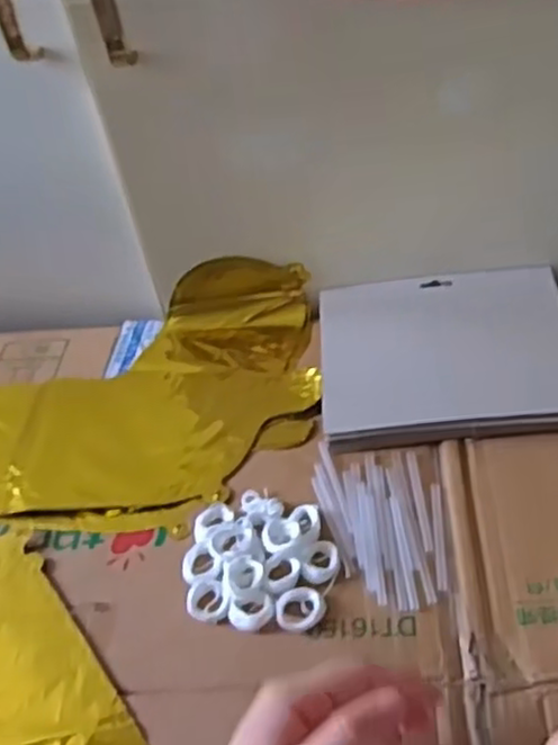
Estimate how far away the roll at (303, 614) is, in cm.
47.2
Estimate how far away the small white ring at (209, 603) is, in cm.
47.7
